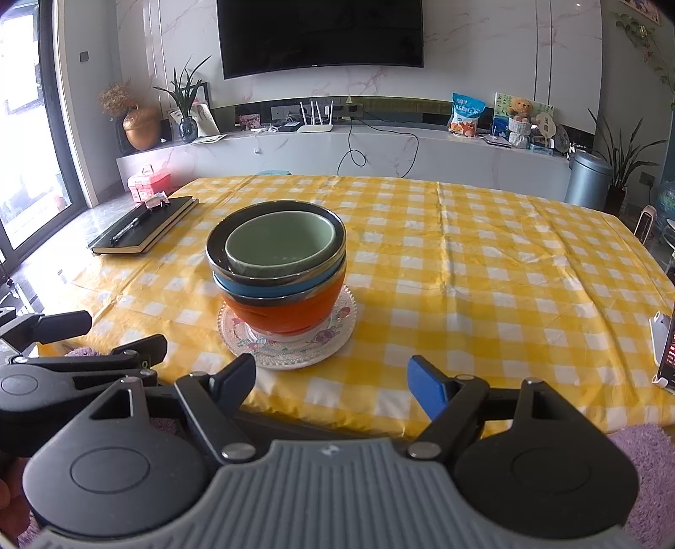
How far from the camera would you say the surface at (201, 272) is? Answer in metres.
0.42 metres.
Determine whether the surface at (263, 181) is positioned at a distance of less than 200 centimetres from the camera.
Yes.
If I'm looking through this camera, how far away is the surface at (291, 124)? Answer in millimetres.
1700 millimetres.
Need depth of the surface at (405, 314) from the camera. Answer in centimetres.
34 centimetres.
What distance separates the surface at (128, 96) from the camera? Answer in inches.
66 inches.
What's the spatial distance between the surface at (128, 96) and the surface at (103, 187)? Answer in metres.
0.77 metres.
